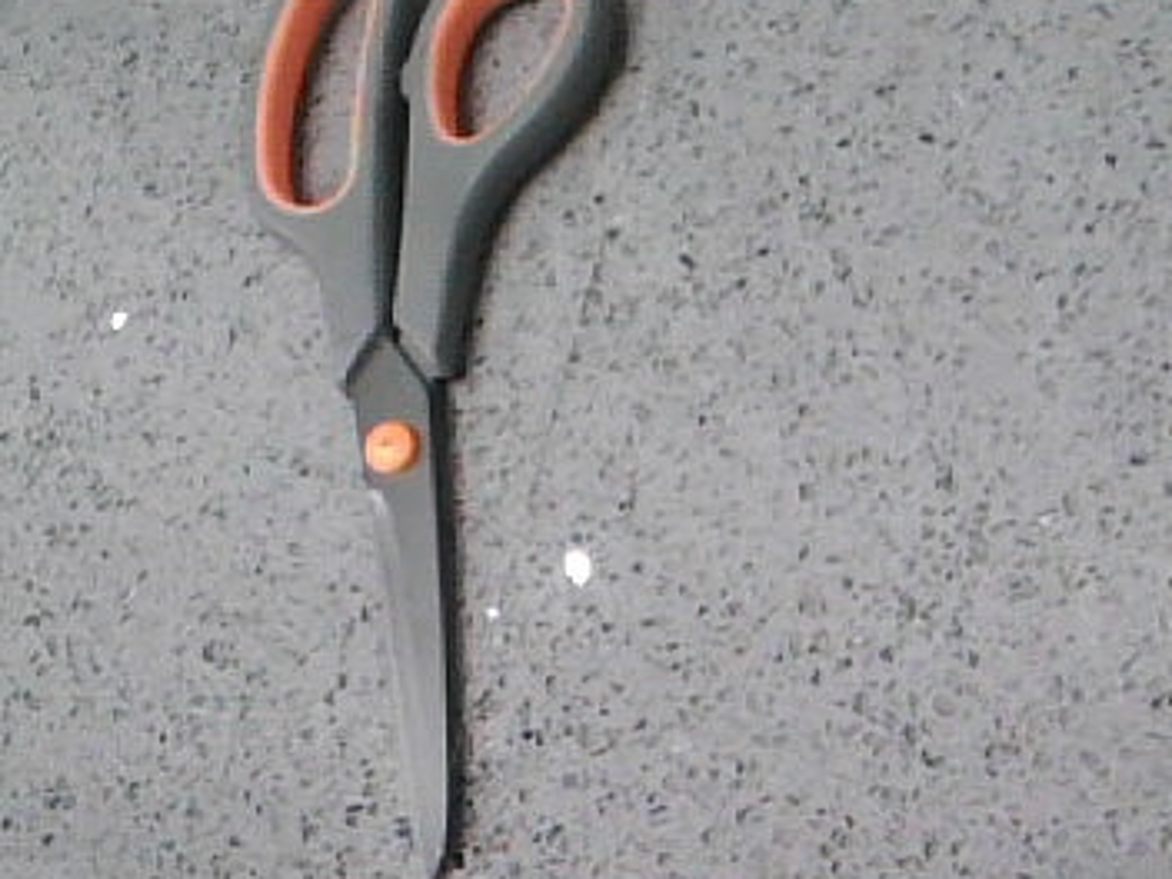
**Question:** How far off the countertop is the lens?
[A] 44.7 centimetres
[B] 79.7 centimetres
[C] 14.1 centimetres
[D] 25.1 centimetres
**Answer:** [D] 25.1 centimetres

